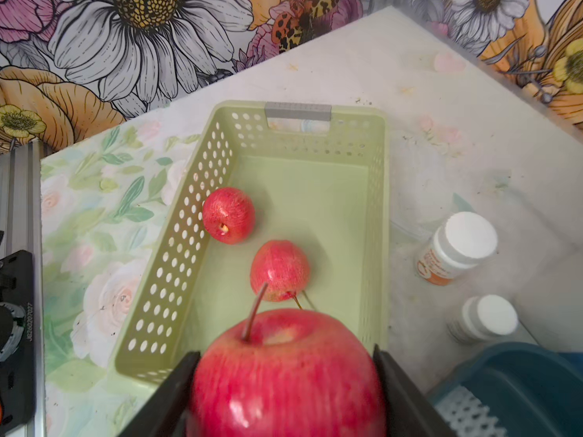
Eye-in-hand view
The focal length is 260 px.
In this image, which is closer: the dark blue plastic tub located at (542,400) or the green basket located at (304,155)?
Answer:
Pretty sure it's the dark blue plastic tub.
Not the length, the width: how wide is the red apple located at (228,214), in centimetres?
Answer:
The red apple located at (228,214): about 6 centimetres.
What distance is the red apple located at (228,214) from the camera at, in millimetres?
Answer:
The camera is 287 millimetres from the red apple located at (228,214).
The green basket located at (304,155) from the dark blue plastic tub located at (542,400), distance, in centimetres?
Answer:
Estimated: 33 centimetres.
